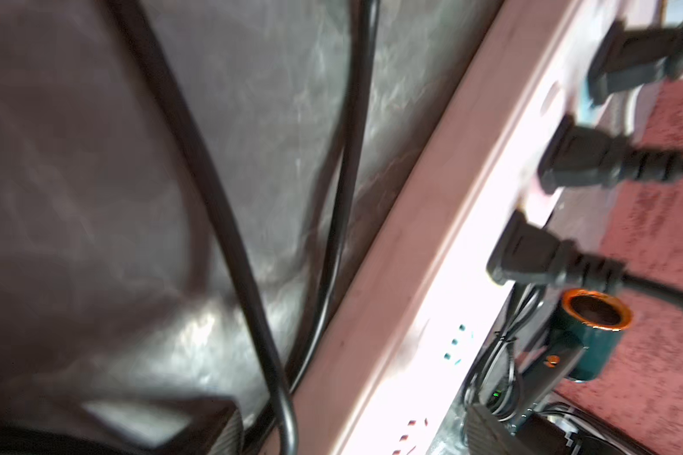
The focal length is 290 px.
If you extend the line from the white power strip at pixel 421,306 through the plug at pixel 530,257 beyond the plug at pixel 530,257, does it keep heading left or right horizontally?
Right

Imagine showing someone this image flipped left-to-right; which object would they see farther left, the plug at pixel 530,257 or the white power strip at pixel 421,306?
The plug

